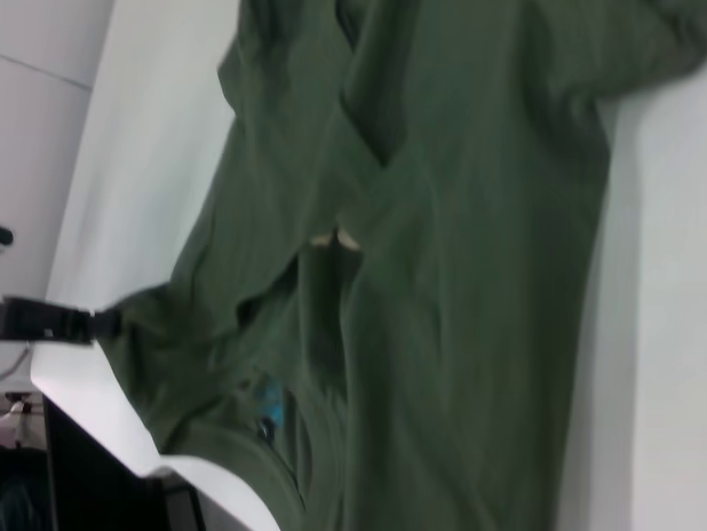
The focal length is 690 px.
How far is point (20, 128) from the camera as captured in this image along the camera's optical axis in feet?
3.142

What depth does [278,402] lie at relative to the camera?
0.434 m

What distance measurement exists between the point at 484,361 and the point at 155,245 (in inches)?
17.79

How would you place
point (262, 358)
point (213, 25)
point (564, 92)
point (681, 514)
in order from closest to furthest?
1. point (681, 514)
2. point (564, 92)
3. point (262, 358)
4. point (213, 25)

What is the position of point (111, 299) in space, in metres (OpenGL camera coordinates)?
(-0.255, -0.036, -0.736)

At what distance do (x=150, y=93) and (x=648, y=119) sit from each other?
0.608 m

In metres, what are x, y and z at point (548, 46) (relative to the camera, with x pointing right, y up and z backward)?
(0.090, 0.101, -0.320)

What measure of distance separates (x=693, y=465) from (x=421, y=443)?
120 mm

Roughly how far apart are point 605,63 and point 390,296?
149mm

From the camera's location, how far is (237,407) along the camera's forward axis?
47.0cm

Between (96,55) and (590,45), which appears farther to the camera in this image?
(96,55)

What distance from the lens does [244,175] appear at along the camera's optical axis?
0.509 metres

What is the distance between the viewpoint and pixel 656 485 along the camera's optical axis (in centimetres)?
25.8

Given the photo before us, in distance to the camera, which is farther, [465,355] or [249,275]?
[249,275]

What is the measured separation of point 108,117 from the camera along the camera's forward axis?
2.877ft

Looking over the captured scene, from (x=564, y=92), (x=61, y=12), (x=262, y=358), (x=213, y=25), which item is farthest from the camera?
(x=61, y=12)

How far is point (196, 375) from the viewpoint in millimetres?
503

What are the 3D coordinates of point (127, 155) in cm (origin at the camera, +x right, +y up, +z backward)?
(-25.5, 12.5, -78.9)

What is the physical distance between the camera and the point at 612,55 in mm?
287

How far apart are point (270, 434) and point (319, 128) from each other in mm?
196

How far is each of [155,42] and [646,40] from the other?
638mm

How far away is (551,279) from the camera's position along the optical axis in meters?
0.290

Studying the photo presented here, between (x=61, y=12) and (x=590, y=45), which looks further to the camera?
(x=61, y=12)
